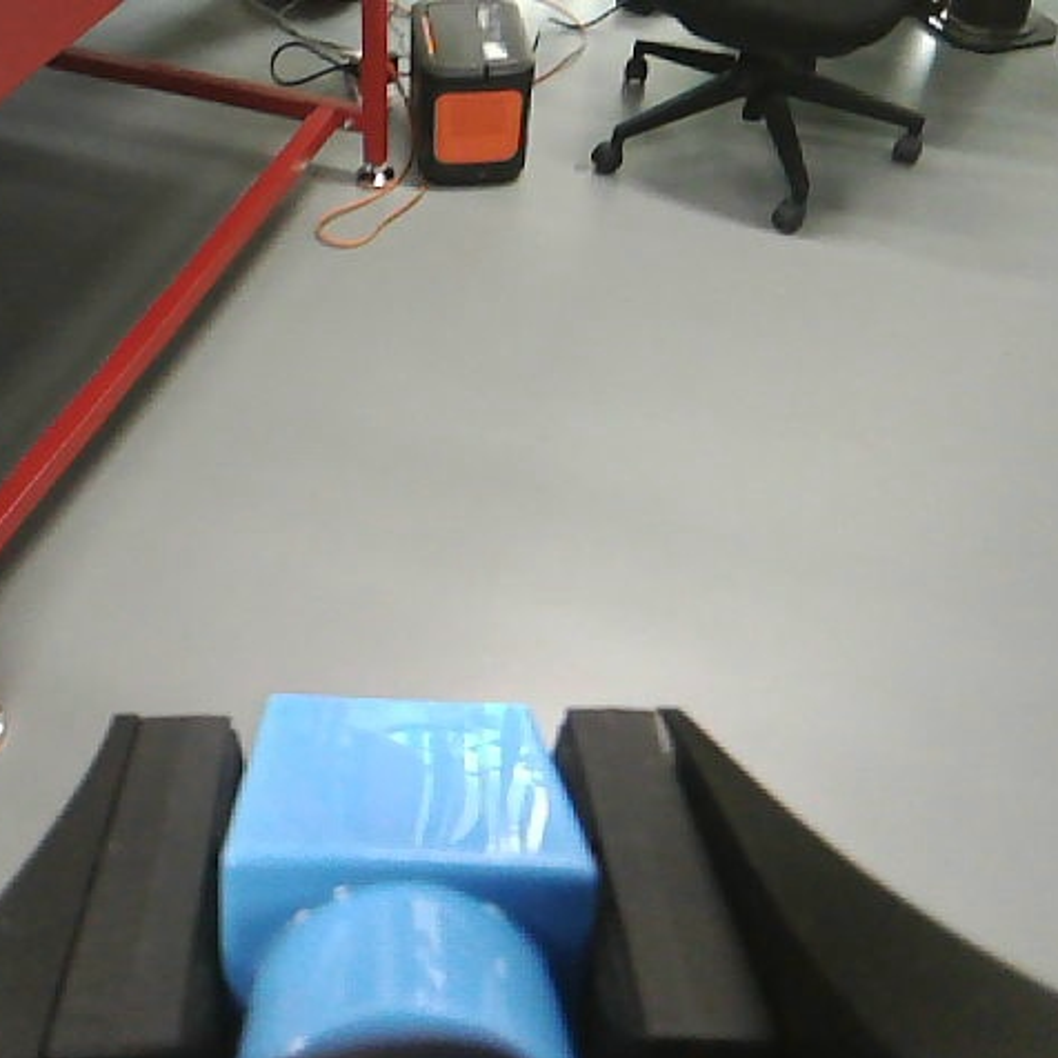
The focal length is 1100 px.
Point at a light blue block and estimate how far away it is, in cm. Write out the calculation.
Position in the image: (365, 790)
Opposite edges: (225, 849), (587, 849)
Span in pixels = 587 - 225 = 362 px
True span ~ 3.0 cm
Distance = focal length * true span / span in pixels = 1100 * 3.0 / 362 = 9.1 cm
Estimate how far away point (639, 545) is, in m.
1.521
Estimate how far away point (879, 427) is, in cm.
167.5
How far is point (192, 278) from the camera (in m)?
1.716
